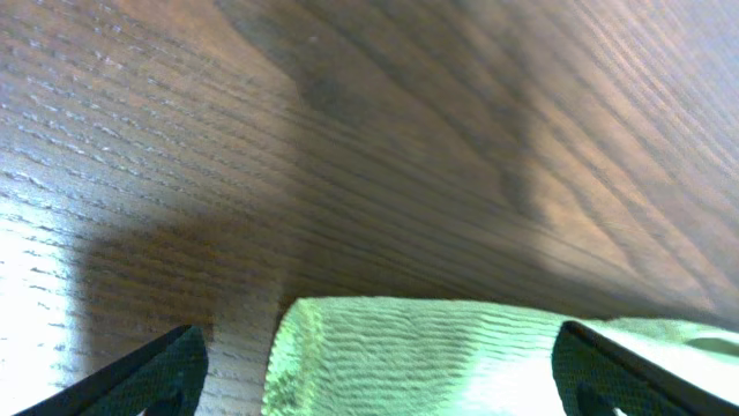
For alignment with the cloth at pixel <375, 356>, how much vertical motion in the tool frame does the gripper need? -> down: 0.7 cm
